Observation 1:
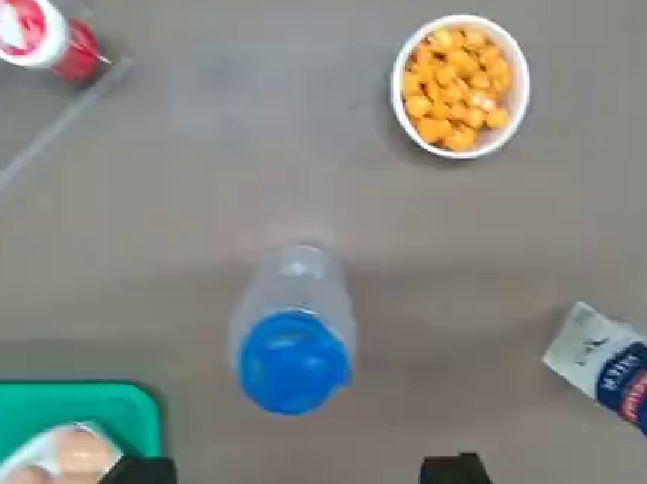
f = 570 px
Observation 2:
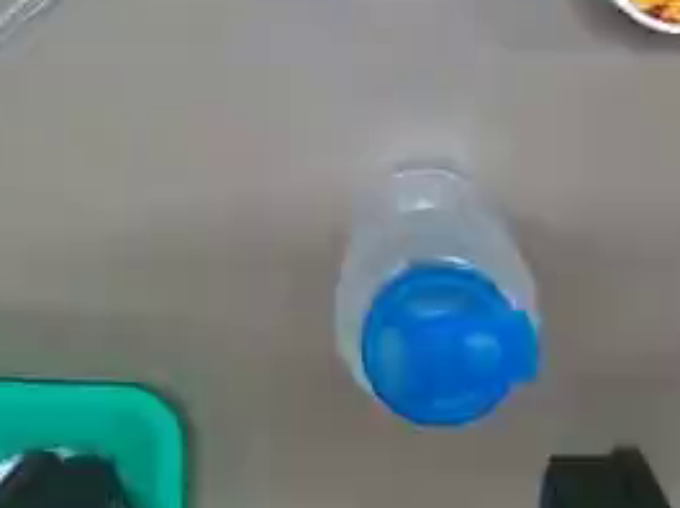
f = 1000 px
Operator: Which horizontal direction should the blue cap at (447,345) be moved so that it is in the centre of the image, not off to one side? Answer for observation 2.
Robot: Left
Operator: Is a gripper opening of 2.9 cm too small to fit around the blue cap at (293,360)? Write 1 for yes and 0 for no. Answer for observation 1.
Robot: 1
